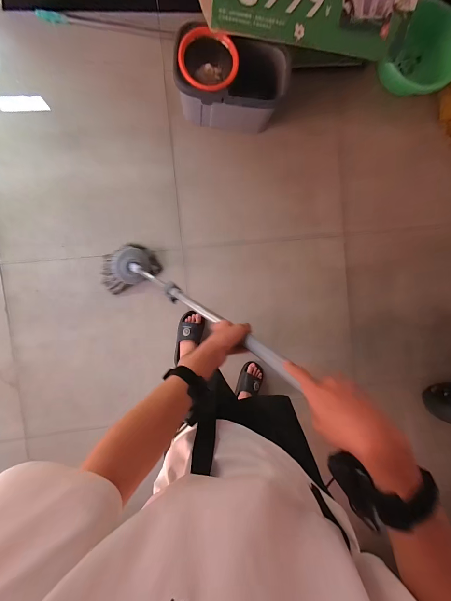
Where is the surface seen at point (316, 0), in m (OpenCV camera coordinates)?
(0.328, -1.084, 1.002)

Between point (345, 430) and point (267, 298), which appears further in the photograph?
point (267, 298)

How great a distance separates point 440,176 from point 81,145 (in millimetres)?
1905

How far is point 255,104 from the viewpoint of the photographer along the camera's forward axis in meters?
1.198

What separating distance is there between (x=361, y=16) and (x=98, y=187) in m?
1.255

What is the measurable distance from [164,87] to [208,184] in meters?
0.486

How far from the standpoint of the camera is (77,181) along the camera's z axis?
1239mm

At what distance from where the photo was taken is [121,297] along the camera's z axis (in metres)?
1.295

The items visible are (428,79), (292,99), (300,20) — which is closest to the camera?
(300,20)

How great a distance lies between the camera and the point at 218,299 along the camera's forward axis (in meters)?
1.416

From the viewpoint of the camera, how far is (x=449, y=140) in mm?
1482

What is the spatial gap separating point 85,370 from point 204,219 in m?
0.896

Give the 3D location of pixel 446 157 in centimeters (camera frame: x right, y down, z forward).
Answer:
(121.5, -78.6, 152.5)

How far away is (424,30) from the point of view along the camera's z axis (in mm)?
1323

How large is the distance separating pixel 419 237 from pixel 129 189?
181.5cm

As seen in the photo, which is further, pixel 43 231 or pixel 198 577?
pixel 43 231

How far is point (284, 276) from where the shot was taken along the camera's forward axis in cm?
134.5

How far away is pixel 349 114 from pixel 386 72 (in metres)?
0.219

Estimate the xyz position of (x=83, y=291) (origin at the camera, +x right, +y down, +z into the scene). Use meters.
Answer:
(-0.679, -0.043, 1.327)

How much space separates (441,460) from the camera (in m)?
1.696

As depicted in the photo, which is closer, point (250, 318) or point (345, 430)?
point (345, 430)

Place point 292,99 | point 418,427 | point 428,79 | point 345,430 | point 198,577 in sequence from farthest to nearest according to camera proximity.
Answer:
point 418,427 → point 428,79 → point 292,99 → point 345,430 → point 198,577

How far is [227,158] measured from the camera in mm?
1297
